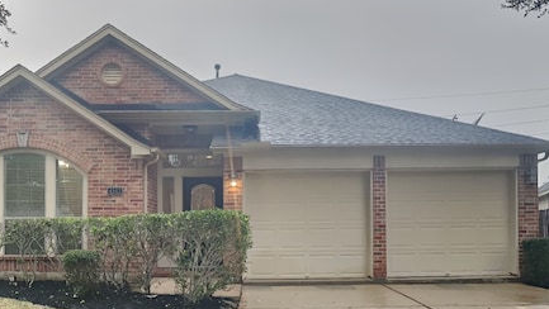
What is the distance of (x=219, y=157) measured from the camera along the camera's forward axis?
39.9ft

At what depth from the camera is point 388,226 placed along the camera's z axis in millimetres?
11601

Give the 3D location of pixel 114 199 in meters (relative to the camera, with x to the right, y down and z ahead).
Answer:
(-3.24, 0.91, 10.36)

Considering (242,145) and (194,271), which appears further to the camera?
(242,145)

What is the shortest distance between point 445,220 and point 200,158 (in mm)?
5657

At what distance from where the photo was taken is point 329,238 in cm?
1149

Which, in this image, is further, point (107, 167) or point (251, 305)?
point (107, 167)

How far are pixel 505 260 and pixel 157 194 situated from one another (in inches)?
308

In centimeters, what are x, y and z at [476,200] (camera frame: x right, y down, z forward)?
(436, 101, 1184)

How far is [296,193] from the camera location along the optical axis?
1147 cm

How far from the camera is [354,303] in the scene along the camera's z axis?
878cm

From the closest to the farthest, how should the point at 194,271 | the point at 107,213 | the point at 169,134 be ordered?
1. the point at 194,271
2. the point at 107,213
3. the point at 169,134

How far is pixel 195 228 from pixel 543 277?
7287mm

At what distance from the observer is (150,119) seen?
11.6m

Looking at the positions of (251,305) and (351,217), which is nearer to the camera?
(251,305)

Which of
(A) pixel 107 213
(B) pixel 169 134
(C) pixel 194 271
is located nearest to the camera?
(C) pixel 194 271

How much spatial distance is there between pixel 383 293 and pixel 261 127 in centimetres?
454

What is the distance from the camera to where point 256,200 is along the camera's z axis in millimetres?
11346

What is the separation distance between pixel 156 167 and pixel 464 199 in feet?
22.6

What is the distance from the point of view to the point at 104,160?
1037 cm

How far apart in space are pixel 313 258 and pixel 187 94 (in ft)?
15.7

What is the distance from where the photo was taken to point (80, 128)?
10353 millimetres

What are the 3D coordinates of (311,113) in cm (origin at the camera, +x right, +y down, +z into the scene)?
(93, -106, 1359)
